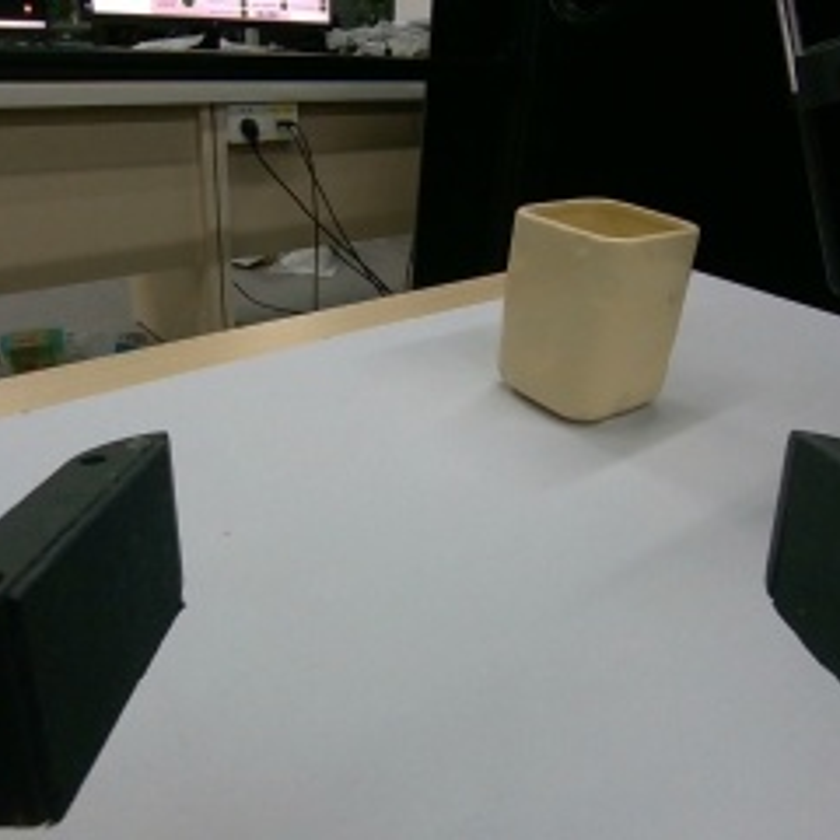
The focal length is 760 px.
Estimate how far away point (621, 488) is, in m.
0.41
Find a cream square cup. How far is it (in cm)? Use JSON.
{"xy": [596, 306], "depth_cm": 42.1}
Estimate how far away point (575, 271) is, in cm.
42.1
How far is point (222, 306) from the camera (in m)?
1.80
